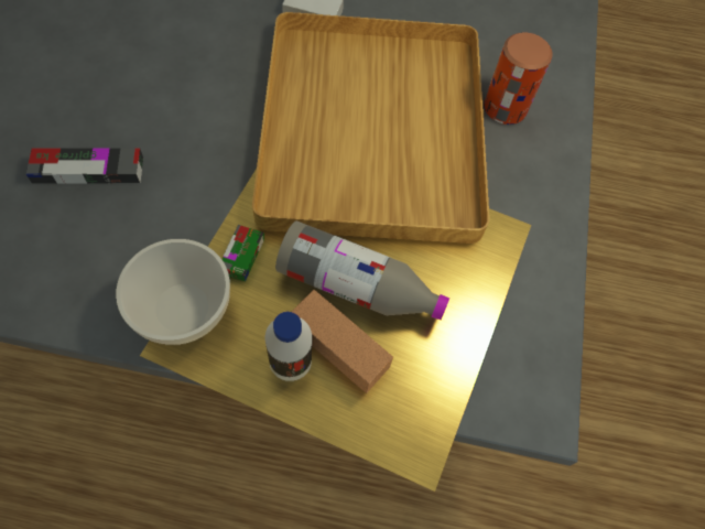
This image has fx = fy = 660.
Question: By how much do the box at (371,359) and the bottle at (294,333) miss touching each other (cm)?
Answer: 0.5

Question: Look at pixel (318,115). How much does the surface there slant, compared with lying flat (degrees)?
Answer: 0

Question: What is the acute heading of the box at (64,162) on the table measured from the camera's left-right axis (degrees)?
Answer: 2

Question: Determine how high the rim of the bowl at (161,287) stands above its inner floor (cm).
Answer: 5.8

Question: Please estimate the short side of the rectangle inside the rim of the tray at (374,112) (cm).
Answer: 30.3

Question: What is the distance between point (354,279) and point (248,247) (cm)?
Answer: 15.3

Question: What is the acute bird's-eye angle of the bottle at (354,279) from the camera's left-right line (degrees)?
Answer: 22

